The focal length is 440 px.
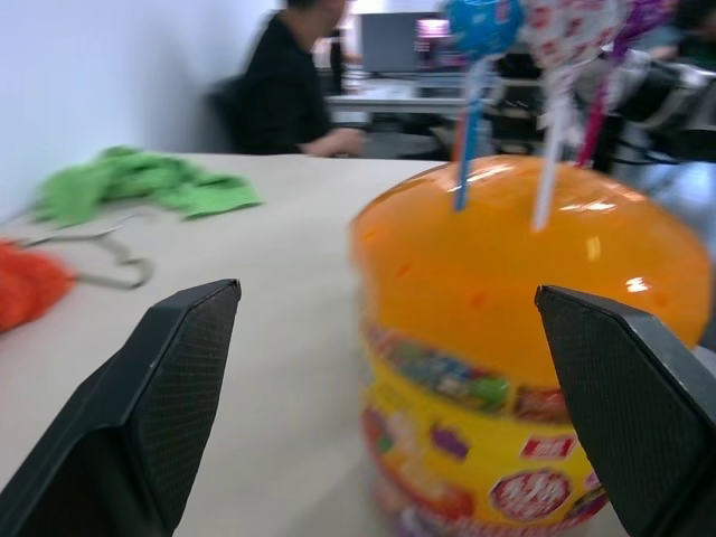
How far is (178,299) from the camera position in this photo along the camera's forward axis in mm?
81

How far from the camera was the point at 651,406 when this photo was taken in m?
0.064

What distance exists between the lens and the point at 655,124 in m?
0.438

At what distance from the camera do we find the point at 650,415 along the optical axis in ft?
0.209

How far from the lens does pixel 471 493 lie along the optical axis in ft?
0.553

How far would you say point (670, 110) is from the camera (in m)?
0.422

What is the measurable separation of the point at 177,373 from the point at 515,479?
136 mm

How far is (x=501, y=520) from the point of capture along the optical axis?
17.2 centimetres

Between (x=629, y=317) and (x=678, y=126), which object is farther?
(x=678, y=126)

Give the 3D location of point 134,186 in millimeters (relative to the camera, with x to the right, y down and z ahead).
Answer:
(-353, -131, 693)

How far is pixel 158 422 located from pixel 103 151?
35.17 inches

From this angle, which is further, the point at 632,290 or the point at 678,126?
the point at 678,126

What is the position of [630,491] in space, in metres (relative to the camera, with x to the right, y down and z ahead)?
(0.042, 0.034, 0.067)

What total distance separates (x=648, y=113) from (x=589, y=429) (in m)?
0.470

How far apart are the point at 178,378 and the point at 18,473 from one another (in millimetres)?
22

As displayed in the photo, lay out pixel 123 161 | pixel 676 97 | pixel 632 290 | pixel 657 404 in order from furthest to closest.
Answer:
pixel 123 161 > pixel 676 97 > pixel 632 290 > pixel 657 404

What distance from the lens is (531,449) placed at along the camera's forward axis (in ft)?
0.476

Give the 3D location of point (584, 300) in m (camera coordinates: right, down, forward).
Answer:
(0.044, 0.006, 0.086)

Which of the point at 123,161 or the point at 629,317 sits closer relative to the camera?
the point at 629,317

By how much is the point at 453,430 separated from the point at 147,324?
117 mm

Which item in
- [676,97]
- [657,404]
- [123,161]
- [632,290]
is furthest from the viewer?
[123,161]

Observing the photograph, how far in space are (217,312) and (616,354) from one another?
7.2 cm

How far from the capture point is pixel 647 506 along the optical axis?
0.063m
